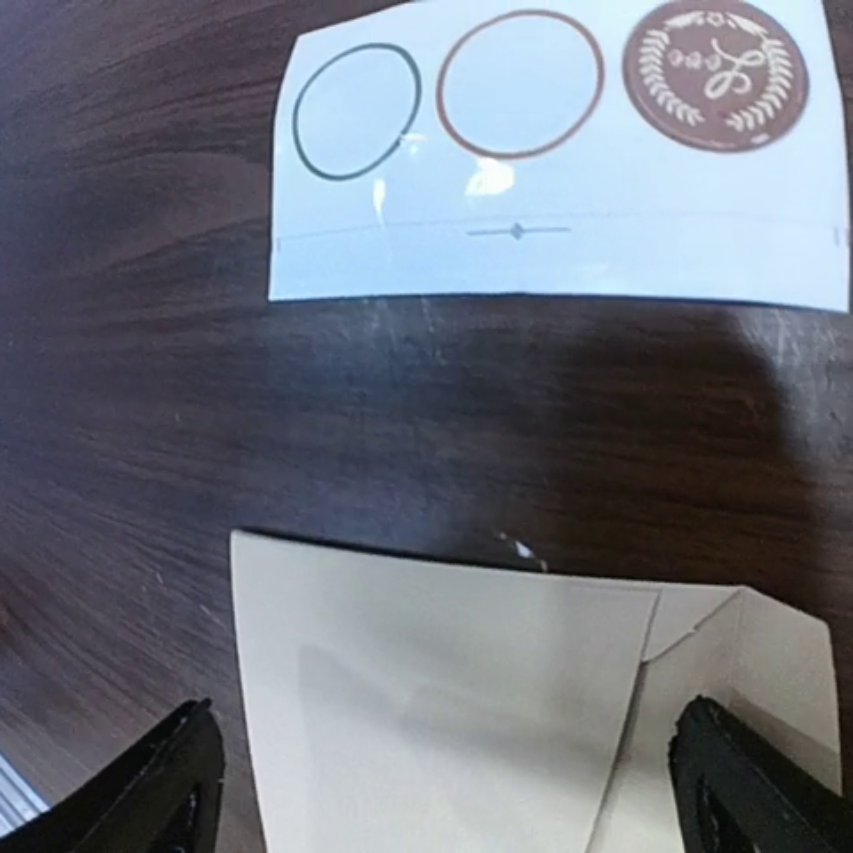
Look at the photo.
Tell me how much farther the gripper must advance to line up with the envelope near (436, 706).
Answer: 1.9 centimeters
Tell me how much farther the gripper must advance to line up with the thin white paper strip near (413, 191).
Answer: 5.6 centimeters
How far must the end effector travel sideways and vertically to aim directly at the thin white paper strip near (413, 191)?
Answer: 0.7 centimeters to the left, 8.3 centimeters up
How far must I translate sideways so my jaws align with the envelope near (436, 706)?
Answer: 0.2 centimeters to the left
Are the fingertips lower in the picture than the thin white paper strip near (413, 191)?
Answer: yes
